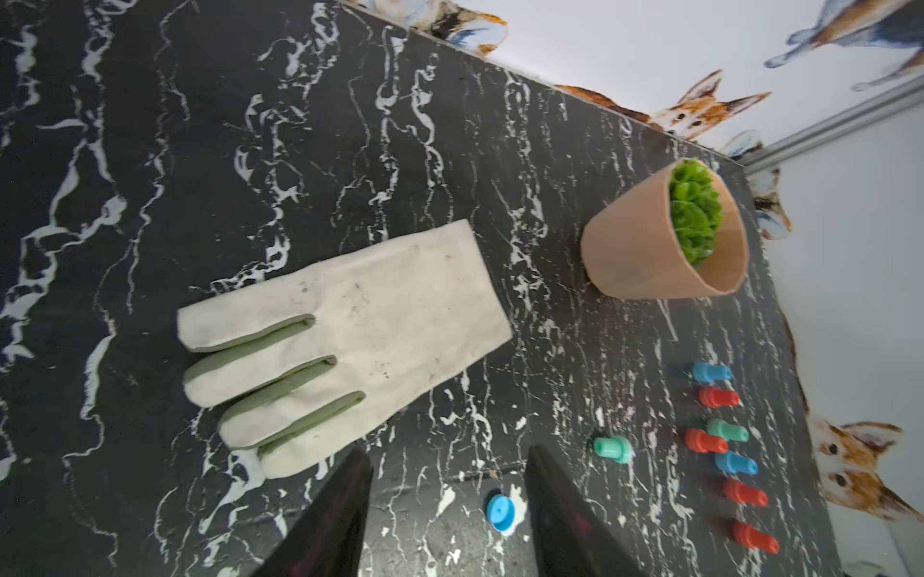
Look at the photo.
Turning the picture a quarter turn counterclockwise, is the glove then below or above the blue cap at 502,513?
Below
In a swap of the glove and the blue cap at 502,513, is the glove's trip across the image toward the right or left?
Right
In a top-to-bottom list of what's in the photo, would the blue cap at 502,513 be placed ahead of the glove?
No
